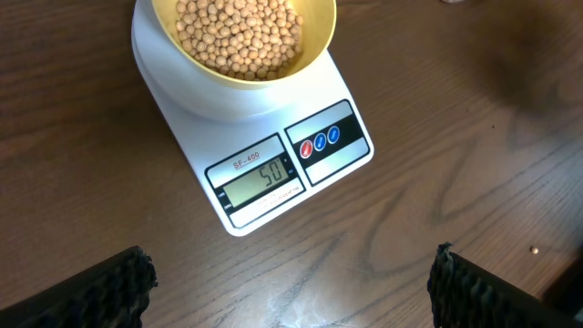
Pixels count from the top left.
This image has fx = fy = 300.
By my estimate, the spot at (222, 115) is 22.6 cm from the camera.
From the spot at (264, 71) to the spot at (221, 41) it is 3.7 cm.
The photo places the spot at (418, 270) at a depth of 29.0 cm.
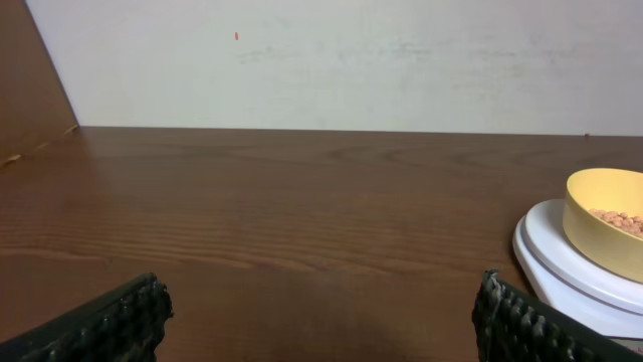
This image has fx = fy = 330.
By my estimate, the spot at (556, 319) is 7.0 cm from the camera.
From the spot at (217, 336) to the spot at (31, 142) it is 54.6 cm.
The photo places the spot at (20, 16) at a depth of 53.5 cm.
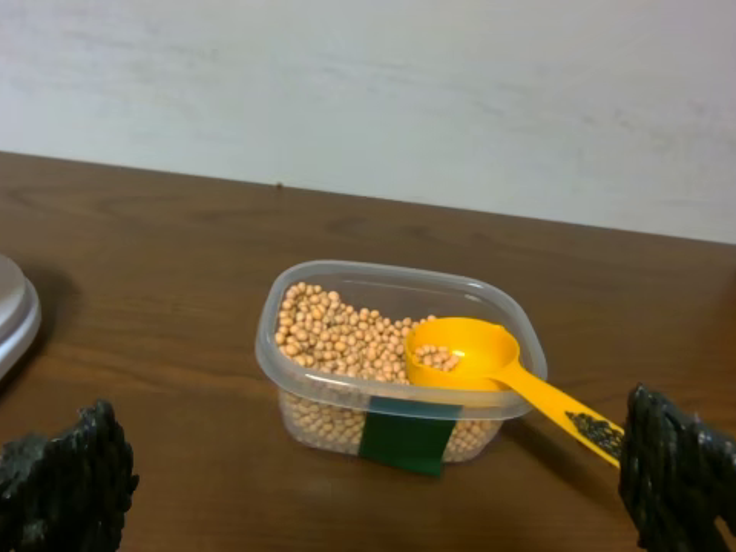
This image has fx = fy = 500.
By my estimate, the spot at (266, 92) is 54.6 cm from the camera.
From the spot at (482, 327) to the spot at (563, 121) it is 36.8 cm.
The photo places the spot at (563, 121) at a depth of 57.0 cm.
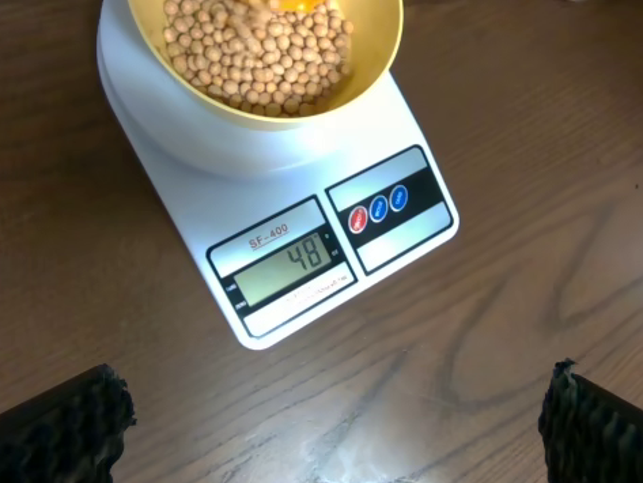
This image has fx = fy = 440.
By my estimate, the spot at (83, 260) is 23.6 cm from the camera.
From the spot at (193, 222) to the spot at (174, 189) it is 1.9 cm.
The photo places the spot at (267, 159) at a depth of 22.8 cm.
